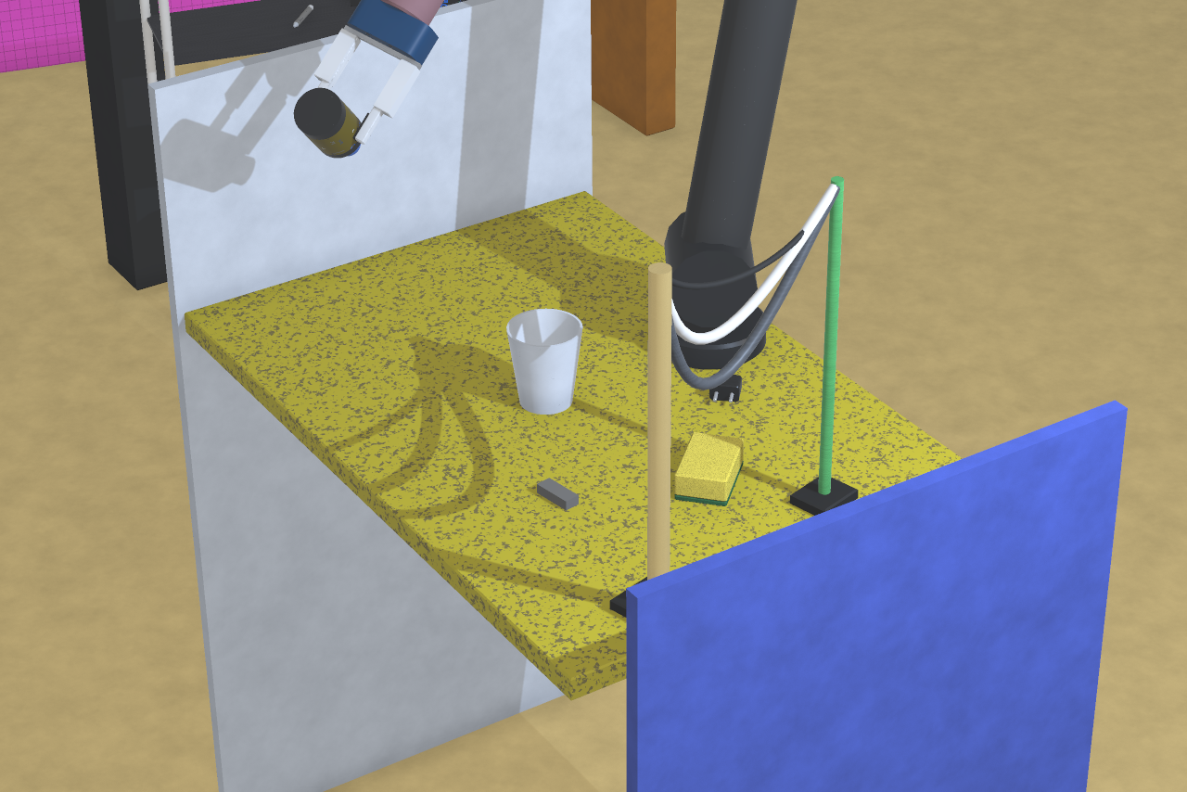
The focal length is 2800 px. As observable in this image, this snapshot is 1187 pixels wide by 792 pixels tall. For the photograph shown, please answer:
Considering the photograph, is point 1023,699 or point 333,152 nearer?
point 1023,699

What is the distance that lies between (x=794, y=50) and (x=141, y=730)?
2.683 metres

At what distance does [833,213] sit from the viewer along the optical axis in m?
3.001

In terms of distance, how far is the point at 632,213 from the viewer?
563.1cm

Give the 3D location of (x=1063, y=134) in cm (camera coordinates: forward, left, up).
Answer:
(592.3, -99.4, 55.4)

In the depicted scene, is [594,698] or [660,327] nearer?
[660,327]

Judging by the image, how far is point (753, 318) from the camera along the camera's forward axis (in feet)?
11.456

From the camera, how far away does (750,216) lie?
3.394 meters

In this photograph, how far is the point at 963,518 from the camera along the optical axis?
2937 millimetres

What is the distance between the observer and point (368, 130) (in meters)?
3.331

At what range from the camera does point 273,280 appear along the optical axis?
3.640m

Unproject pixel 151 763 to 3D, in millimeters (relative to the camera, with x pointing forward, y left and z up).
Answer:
(4158, 656, -546)

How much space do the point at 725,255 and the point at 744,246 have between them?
42mm

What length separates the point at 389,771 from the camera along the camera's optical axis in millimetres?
4138

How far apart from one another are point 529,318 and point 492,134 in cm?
44.1

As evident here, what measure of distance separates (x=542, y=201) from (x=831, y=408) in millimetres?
827

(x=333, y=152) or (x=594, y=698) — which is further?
(x=594, y=698)
